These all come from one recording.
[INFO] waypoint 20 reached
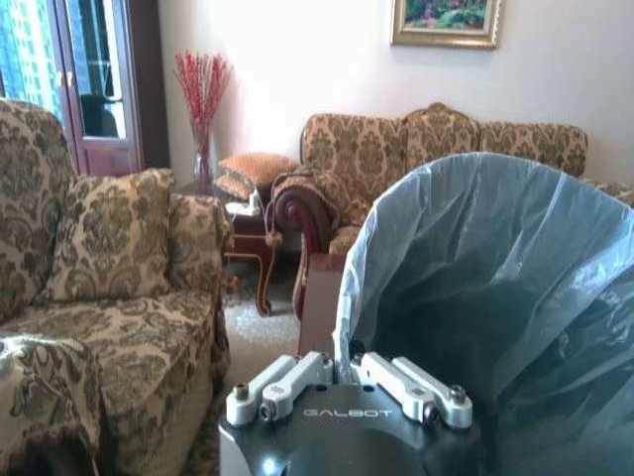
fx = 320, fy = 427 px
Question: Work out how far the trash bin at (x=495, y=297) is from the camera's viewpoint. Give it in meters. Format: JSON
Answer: {"value_m": 0.24}

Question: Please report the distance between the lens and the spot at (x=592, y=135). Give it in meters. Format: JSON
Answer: {"value_m": 2.64}

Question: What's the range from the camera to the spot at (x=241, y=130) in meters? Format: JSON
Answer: {"value_m": 2.75}

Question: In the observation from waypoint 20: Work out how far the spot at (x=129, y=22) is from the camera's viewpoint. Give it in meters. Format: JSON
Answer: {"value_m": 2.21}

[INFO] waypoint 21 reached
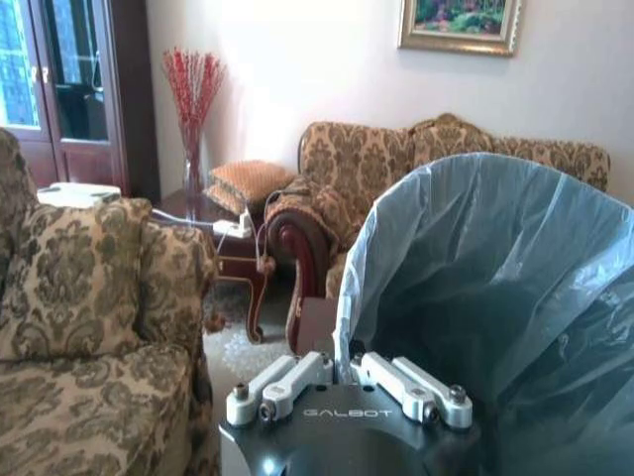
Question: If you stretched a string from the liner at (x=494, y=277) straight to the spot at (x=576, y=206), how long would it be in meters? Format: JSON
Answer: {"value_m": 0.06}

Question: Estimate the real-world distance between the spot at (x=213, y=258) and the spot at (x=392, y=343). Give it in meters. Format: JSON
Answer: {"value_m": 1.19}

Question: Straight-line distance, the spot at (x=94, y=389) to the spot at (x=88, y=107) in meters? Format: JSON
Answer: {"value_m": 1.83}

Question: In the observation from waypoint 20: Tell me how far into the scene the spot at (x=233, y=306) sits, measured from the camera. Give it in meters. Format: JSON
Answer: {"value_m": 2.22}

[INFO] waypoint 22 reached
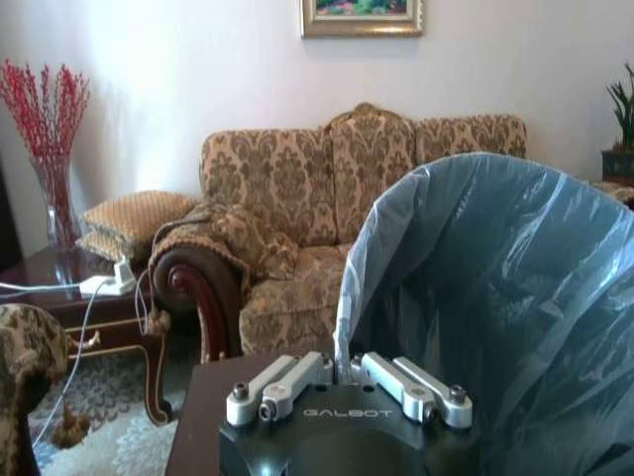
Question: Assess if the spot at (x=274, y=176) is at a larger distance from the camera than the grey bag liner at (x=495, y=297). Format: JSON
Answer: {"value": true}

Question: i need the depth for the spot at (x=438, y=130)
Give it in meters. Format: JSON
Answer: {"value_m": 2.08}

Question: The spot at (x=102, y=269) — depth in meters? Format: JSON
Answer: {"value_m": 1.63}

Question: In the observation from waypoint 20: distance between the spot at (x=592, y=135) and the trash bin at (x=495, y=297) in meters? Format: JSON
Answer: {"value_m": 3.28}

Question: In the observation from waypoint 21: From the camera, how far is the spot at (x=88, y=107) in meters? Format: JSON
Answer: {"value_m": 2.16}

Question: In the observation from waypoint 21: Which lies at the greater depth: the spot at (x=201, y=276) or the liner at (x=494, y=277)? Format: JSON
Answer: {"value": "spot at (x=201, y=276)"}

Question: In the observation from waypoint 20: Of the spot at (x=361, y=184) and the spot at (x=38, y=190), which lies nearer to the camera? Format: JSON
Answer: {"value": "spot at (x=38, y=190)"}

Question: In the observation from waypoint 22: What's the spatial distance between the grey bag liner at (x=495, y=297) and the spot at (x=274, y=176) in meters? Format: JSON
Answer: {"value_m": 1.73}

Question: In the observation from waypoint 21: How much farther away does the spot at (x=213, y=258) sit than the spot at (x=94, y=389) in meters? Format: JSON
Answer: {"value_m": 0.40}

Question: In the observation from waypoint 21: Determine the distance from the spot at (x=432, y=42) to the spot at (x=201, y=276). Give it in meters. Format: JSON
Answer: {"value_m": 2.06}

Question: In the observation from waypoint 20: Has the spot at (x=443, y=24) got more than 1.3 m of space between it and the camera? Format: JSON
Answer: {"value": true}

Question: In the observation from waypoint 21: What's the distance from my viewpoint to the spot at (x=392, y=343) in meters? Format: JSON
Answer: {"value_m": 0.25}

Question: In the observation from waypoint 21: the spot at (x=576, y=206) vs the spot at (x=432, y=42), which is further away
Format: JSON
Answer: {"value": "spot at (x=432, y=42)"}

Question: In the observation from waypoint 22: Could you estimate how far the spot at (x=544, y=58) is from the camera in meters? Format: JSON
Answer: {"value_m": 2.41}

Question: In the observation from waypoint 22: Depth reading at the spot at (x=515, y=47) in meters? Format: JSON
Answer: {"value_m": 2.36}

